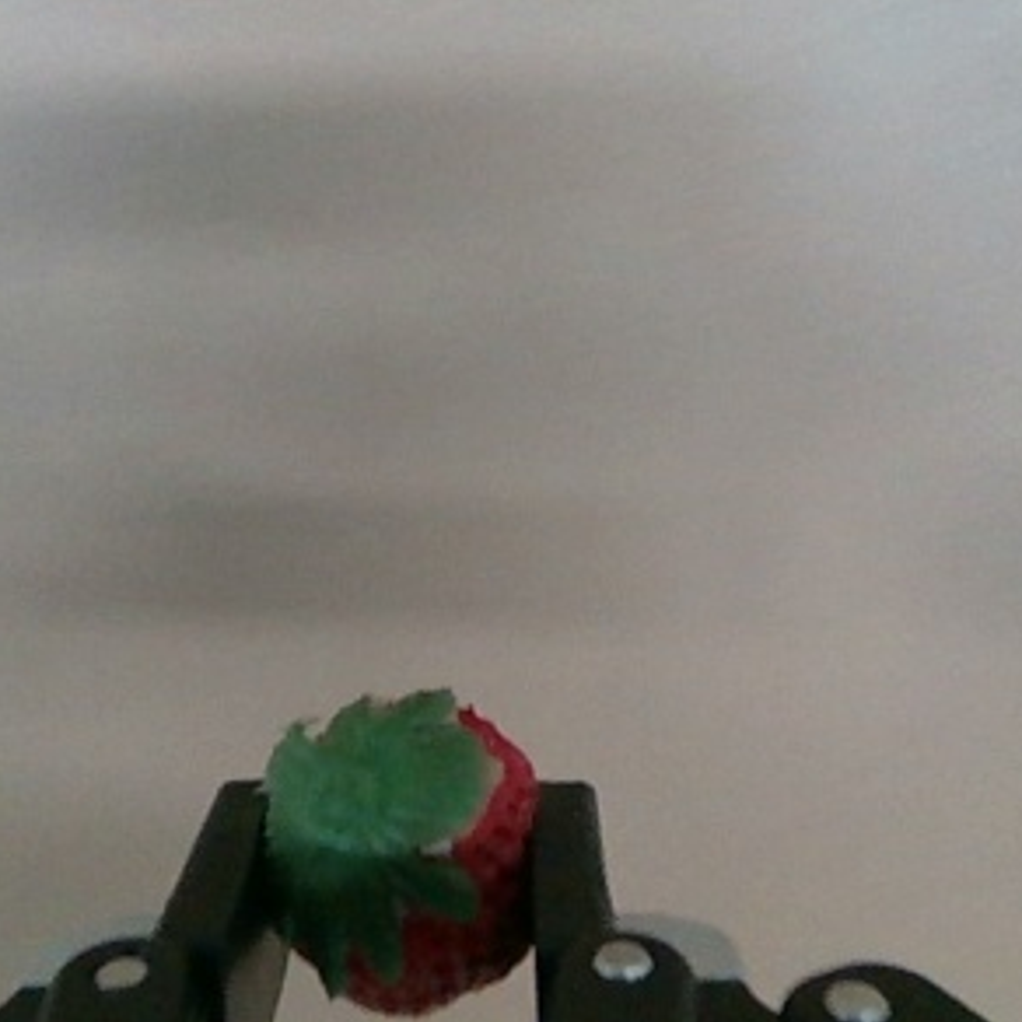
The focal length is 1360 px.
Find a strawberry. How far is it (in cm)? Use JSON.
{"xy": [404, 799], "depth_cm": 13.9}
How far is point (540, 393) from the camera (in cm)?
28.9
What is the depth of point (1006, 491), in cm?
28.1
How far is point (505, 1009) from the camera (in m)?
0.320
